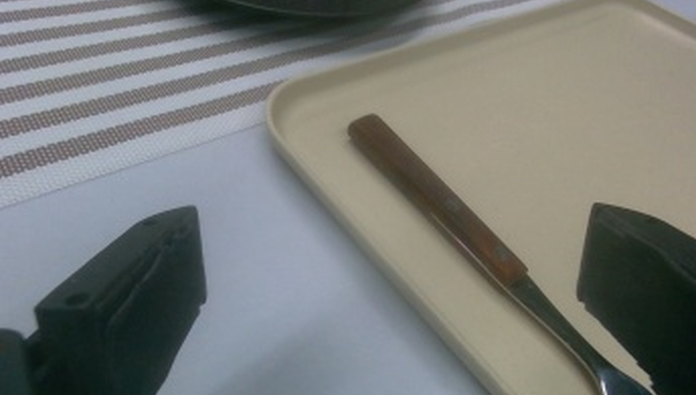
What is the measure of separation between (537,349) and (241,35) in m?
0.225

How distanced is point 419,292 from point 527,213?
7.8cm

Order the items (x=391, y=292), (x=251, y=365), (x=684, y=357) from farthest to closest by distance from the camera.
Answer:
(x=391, y=292) > (x=251, y=365) > (x=684, y=357)

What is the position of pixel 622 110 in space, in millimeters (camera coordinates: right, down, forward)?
(172, -55, 274)

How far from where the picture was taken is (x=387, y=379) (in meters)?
0.143

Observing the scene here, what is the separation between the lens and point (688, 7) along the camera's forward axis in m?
0.424

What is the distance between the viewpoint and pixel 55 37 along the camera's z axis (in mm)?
230

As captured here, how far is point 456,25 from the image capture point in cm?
31.6

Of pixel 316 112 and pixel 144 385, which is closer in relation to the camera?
pixel 144 385

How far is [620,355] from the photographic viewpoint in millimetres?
161

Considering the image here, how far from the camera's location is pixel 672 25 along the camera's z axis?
36.8 cm

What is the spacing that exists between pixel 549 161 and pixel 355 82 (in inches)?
4.37

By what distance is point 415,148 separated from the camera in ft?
0.710

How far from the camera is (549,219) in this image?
200 millimetres

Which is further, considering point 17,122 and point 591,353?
point 17,122

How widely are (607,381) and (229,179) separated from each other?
0.161m

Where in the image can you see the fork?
[433, 199]

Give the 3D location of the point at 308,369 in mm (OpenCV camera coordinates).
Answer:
(-13, 56, 141)
